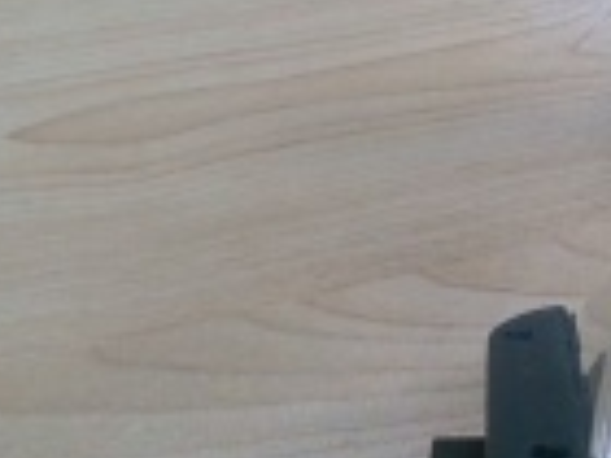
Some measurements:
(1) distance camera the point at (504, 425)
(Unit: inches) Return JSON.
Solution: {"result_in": 3.3}
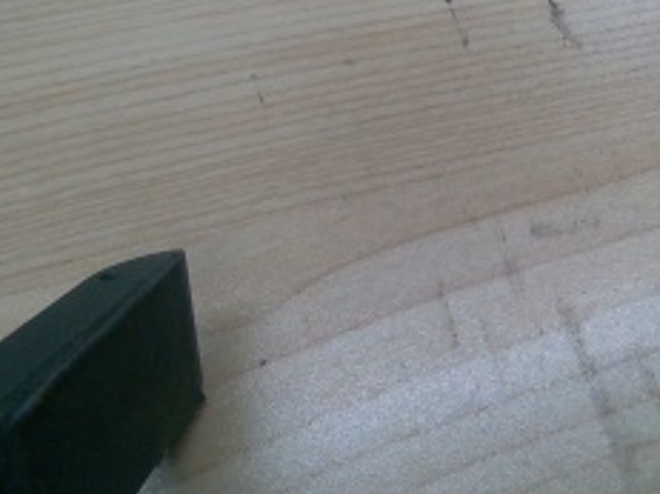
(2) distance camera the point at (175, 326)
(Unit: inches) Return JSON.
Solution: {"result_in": 3.3}
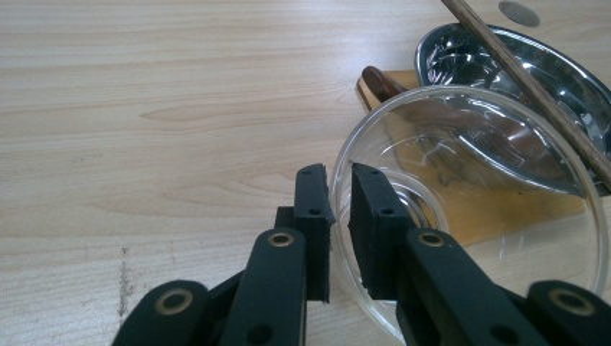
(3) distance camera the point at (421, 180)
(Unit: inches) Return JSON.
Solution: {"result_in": 7.3}
